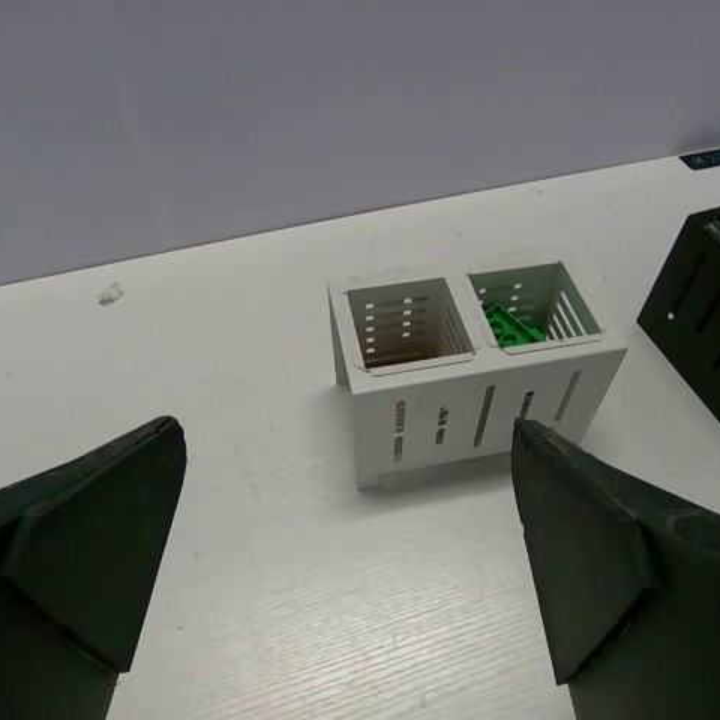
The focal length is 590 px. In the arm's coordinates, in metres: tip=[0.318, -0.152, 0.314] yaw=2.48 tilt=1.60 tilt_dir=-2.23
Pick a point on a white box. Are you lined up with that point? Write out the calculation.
White box: pixel (440, 393)
Where the gripper would land if lowered straight down: (353, 697)
Error right in the image ≈ 0.054 m
Error up in the image ≈ 0.156 m
Image right, in the arm's axes = (cos(yaw), sin(yaw)) = (cos(2.48), sin(2.48)) = (-0.789, 0.614)
Image up, in the arm's axes = (-sin(yaw), cos(yaw)) = (-0.614, -0.789)
Move = error right × image right + error up × image up = 0.054 × (-0.789, 0.614) + 0.156 × (-0.614, -0.789) = (-0.138, -0.090) m
Target = tip + move = (0.318, -0.152) + (-0.138, -0.090) = (0.180, -0.242) m
Distance to move = √((-0.138)² + (-0.090)²) = 0.165 m
Lined up (within 0.02 m)? 0.165 ≥ 0.02, so no
